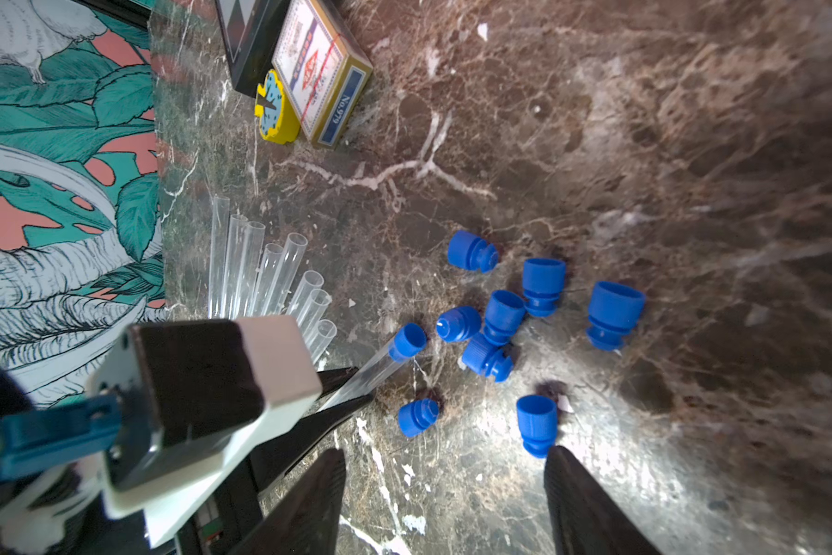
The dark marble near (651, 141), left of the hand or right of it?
Pretty sure it's right.

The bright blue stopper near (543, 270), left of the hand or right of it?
Pretty sure it's right.

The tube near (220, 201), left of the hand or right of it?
Pretty sure it's left.

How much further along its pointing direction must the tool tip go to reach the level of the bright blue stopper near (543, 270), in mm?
Roughly 45 mm ahead of the tips.

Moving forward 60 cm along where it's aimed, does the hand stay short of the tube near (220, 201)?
no

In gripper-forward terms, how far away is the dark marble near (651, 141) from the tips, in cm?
About 5.2 cm along the axis.

